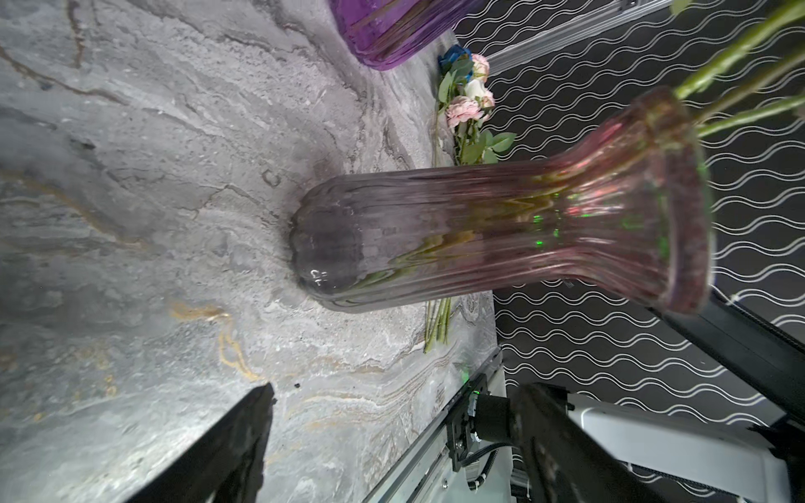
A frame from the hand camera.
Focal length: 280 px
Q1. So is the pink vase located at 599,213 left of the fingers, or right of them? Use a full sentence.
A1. Relative to the gripper, the pink vase located at 599,213 is on the right.

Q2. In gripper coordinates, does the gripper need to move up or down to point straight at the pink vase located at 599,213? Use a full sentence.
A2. In the gripper's own frame, pointing straight at the pink vase located at 599,213 requires the gripper to move up.

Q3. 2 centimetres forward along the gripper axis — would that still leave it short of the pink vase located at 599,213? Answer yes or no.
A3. Yes.

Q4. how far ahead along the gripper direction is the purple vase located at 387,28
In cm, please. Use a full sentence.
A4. The gripper's remaining advance to be level with the purple vase located at 387,28 is 27.5 centimetres.

